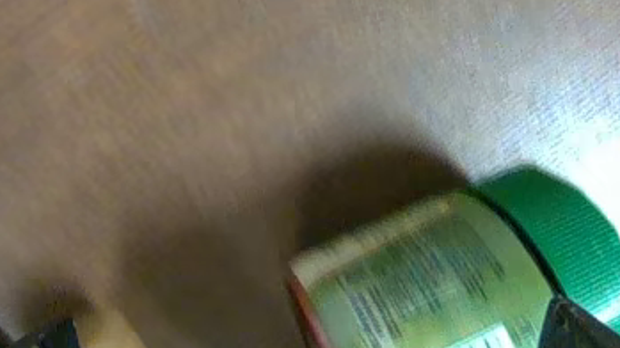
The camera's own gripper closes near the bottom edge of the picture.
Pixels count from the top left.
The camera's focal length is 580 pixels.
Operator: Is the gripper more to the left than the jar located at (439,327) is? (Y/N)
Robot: Y
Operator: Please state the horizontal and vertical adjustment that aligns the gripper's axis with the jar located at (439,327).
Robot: right by 3.6 cm, down by 3.1 cm
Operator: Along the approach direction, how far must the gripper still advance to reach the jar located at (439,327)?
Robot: roughly 3.6 cm
